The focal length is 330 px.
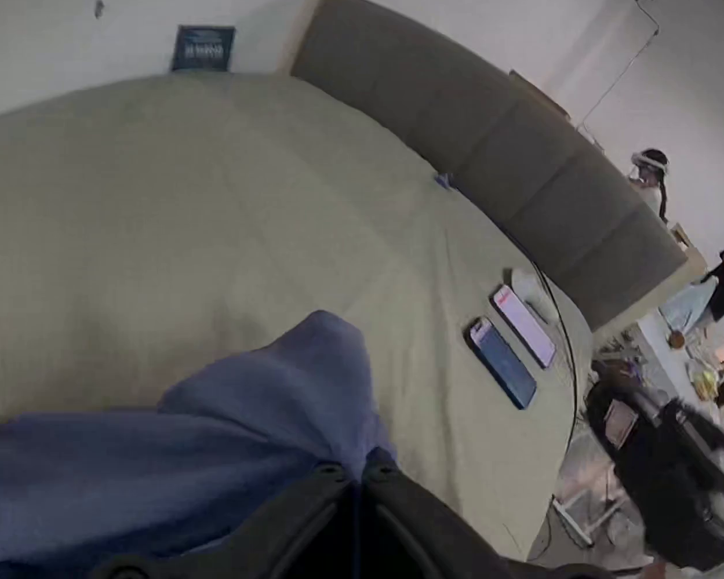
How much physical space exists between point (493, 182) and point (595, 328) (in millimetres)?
404

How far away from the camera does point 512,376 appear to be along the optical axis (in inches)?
17.60

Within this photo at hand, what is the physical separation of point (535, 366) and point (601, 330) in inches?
11.53

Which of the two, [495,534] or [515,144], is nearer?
[495,534]

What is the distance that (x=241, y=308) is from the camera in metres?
0.321

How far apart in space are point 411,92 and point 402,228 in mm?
392

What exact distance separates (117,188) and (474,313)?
542 millimetres

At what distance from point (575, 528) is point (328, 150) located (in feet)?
6.160

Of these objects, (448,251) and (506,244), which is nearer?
(448,251)

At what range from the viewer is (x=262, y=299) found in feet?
1.110

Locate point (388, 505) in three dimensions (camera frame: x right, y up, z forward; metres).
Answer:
(0.007, -0.055, 0.072)

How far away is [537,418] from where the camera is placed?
0.428 metres

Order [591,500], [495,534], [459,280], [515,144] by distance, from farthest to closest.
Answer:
1. [591,500]
2. [515,144]
3. [459,280]
4. [495,534]

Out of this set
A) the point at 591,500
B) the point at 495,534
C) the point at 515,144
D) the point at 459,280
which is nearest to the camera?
the point at 495,534

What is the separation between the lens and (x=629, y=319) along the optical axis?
0.580 metres

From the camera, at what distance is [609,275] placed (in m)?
0.571

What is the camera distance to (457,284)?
1.676 ft

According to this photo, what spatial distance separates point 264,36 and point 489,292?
95.0 cm

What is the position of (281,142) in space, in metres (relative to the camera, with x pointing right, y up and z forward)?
(-0.143, 0.265, 0.545)

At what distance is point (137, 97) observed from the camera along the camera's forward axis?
483 millimetres

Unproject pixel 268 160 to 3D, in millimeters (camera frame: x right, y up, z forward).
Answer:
(-151, 211, 496)

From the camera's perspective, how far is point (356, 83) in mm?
743
